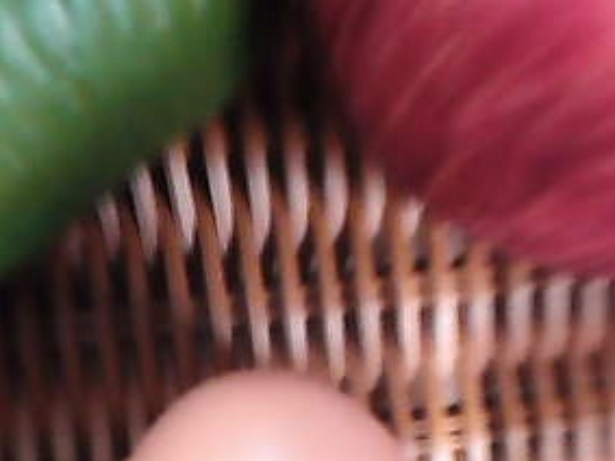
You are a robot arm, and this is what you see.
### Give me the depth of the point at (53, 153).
9.8 cm.

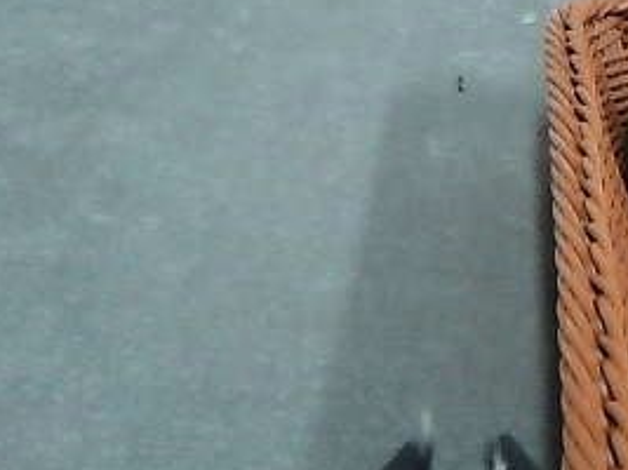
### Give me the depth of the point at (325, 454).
28.6 cm.

